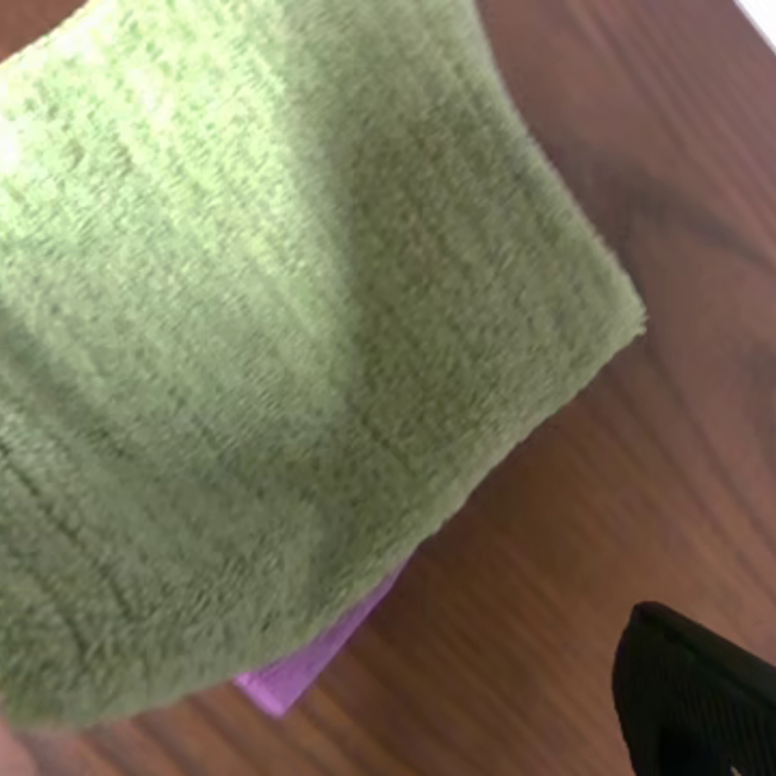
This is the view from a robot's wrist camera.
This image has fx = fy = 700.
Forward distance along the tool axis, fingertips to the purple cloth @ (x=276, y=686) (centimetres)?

Around 5.4 cm.

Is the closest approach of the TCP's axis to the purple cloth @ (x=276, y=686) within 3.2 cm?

No.

